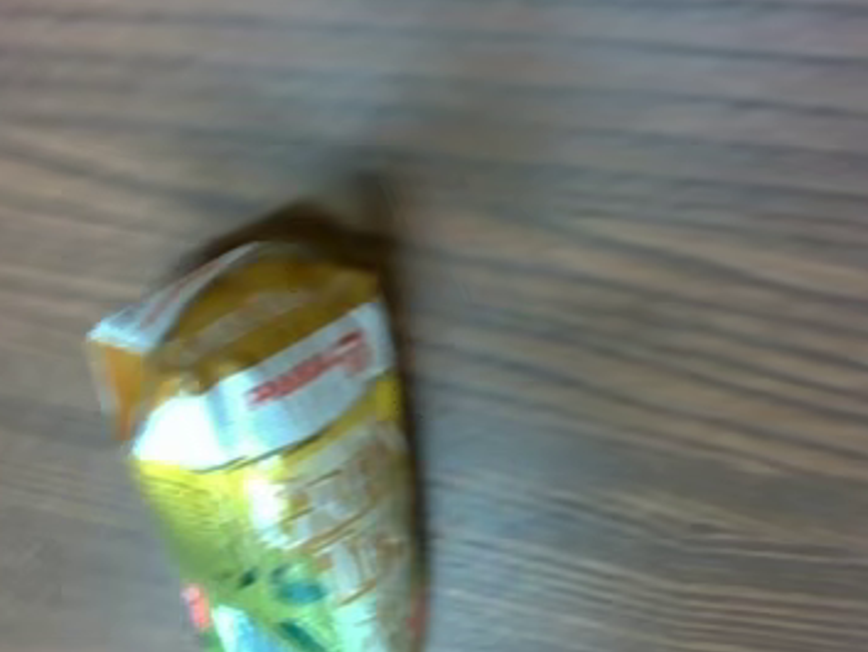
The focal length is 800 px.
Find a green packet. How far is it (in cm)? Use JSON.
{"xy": [242, 360], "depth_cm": 15.1}
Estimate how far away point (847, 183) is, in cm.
16.7
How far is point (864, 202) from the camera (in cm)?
16.9
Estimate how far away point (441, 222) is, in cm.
18.2
